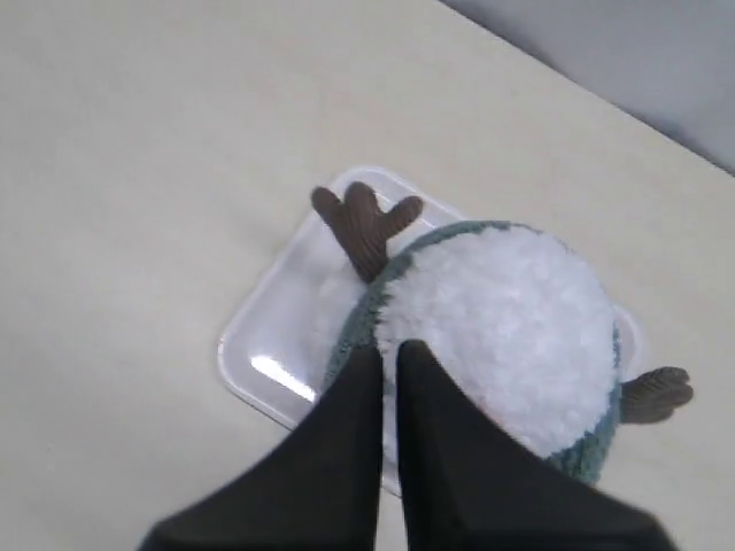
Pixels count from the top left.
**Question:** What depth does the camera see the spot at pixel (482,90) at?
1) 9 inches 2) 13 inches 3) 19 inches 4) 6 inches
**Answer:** 3

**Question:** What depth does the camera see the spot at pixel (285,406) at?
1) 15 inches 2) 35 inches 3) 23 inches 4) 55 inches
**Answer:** 1

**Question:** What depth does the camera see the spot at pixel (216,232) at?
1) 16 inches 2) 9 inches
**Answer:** 1

